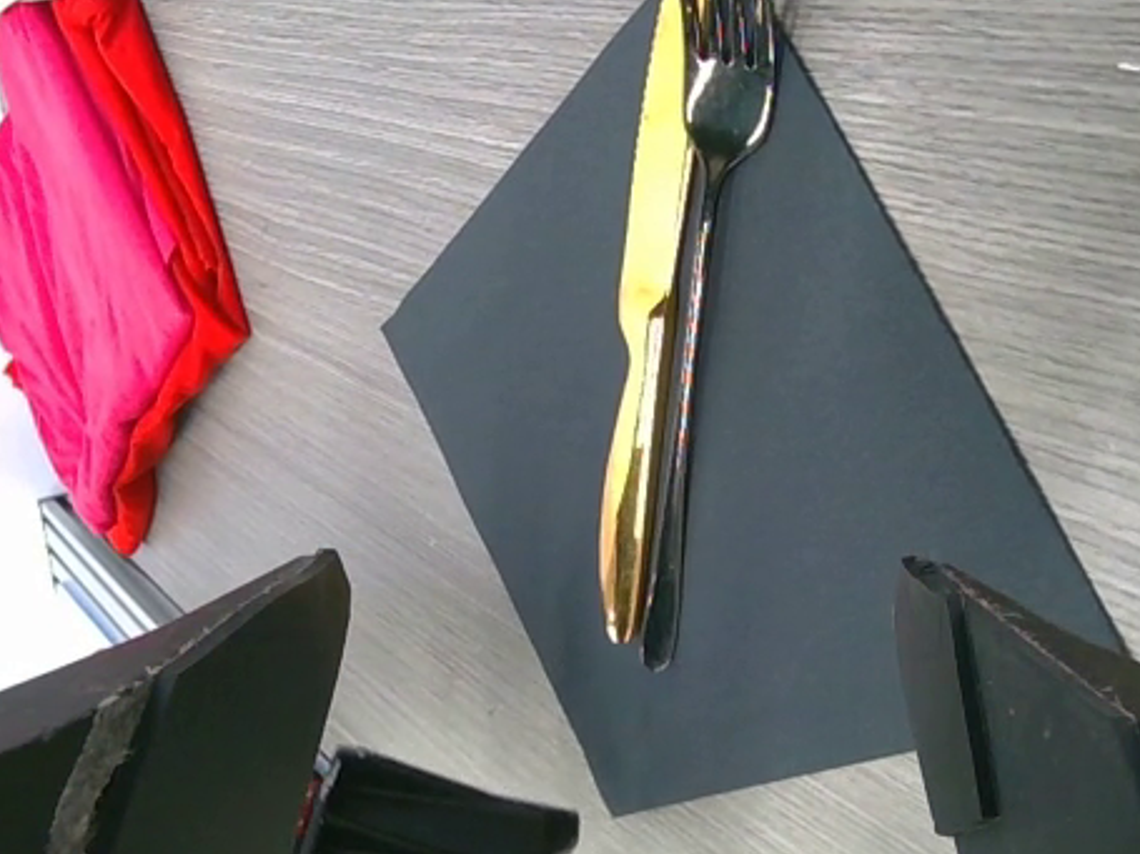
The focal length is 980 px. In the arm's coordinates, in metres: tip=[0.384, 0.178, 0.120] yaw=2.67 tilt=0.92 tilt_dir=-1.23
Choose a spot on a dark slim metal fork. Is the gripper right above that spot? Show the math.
Dark slim metal fork: pixel (730, 38)
Going straight down, the gripper lands at: (943, 449)
Offset right in the picture ≈ -0.058 m
Offset up in the picture ≈ 0.089 m
Picture right, in the arm's axes = (cos(yaw), sin(yaw)) = (cos(2.67), sin(2.67)) = (-0.891, 0.454)
Picture up, in the arm's axes = (-sin(yaw), cos(yaw)) = (-0.454, -0.891)
Move = offset right * picture right + offset up * picture up = -0.058 * (-0.891, 0.454) + 0.089 * (-0.454, -0.891) = (0.011, -0.106) m
New position = tip + move = (0.384, 0.178) + (0.011, -0.106) = (0.395, 0.072) m
Distance to move = sqrt(0.011^2 + (-0.106)^2) = 0.107 m
Lined up (within 0.02 m)? 0.107 >= 0.02, so no
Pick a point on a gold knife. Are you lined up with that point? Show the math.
Gold knife: pixel (660, 189)
Going straight down, the gripper lands at: (943, 449)
Offset right in the picture ≈ -0.081 m
Offset up in the picture ≈ 0.055 m
Picture right, in the arm's axes = (cos(yaw), sin(yaw)) = (cos(2.67), sin(2.67)) = (-0.891, 0.454)
Picture up, in the arm's axes = (-sin(yaw), cos(yaw)) = (-0.454, -0.891)
Move = offset right * picture right + offset up * picture up = -0.081 * (-0.891, 0.454) + 0.055 * (-0.454, -0.891) = (0.047, -0.086) m
New position = tip + move = (0.384, 0.178) + (0.047, -0.086) = (0.431, 0.092) m
Distance to move = sqrt(0.047^2 + (-0.086)^2) = 0.098 m
Lined up (within 0.02 m)? 0.098 >= 0.02, so no
